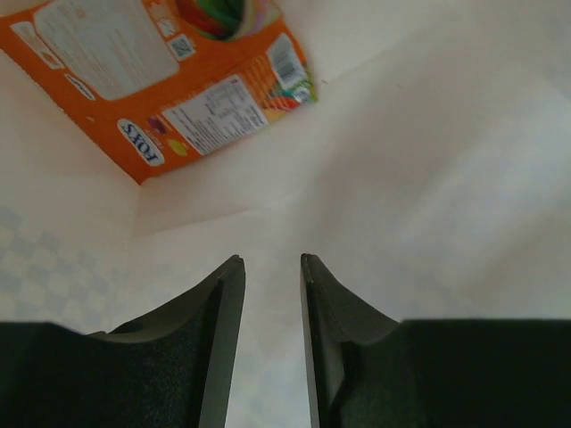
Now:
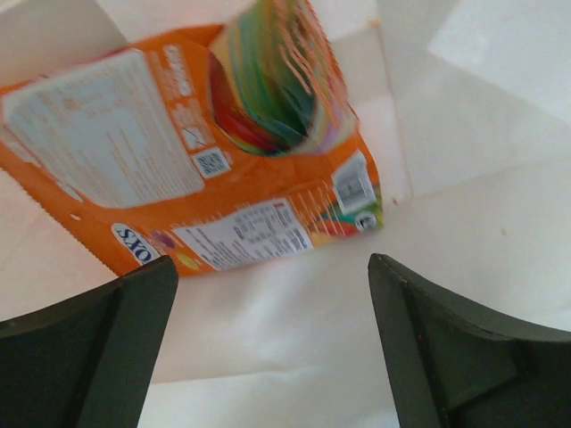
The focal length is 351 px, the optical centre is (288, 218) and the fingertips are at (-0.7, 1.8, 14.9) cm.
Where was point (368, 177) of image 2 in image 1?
[297, 57]
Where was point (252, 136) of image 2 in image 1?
[206, 25]
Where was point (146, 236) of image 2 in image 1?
[144, 127]
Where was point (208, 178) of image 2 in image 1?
[181, 61]
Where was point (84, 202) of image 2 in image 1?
[96, 100]
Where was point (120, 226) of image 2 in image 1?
[124, 121]
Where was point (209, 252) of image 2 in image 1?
[191, 133]
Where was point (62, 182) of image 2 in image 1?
[79, 81]
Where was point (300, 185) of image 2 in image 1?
[245, 61]
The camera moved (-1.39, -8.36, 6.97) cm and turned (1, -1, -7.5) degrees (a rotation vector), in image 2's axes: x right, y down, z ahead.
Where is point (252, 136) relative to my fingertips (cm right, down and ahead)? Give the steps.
In image 1: (206, 25)
Lens distortion: small
Corrected for the turn = (206, 25) rotated by (-1, 1, 7.5) degrees = (238, 25)
Disparity in y = 25 - 136 = -111 px
Pixels from centre = 25 - 218 = -193 px
Depth = (focal length · move down - pixels from centre · move ahead) / disparity = (351 · (-8.36) - (-193) · 6.97) / (-111) = (-2934.36 - (-1345.21)) / (-111) = -1589.15 / (-111) = 14.3 cm
Right of the camera = (x - centre x) · depth / focal length = (252 - 288) · 14.3 / 351 = -1.5 cm
Down from the camera = (y - centre y) · depth / focal length = (136 - 218) · 14.3 / 351 = -3.3 cm
From the fingertips = (right, down, depth) - fingertips = (-1.5, -3.3, 14.3) - (-0.7, 1.8, 14.9) = (-0.8, -5.1, -0.6) cm
Between the fingers? no
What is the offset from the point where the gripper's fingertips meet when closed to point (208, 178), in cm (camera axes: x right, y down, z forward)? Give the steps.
In image 1: (181, 61)
Lens distortion: small
Corrected for the turn = (181, 61) rotated by (-1, 1, 7.5) degrees = (209, 57)
Disparity in y = 57 - 178 = -121 px
Pixels from centre = 57 - 218 = -161 px
Depth = (focal length · move down - pixels from centre · move ahead) / disparity = (351 · (-8.36) - (-161) · 6.97) / (-121) = (-2934.36 - (-1122.17)) / (-121) = -1812.19 / (-121) = 15.0 cm
Right of the camera = (x - centre x) · depth / focal length = (208 - 288) · 15.0 / 351 = -3.4 cm
Down from the camera = (y - centre y) · depth / focal length = (178 - 218) · 15.0 / 351 = -1.7 cm
From the fingertips = (right, down, depth) - fingertips = (-3.4, -1.7, 15.0) - (-0.7, 1.8, 14.9) = (-2.7, -3.5, 0.1) cm
Between the fingers? no
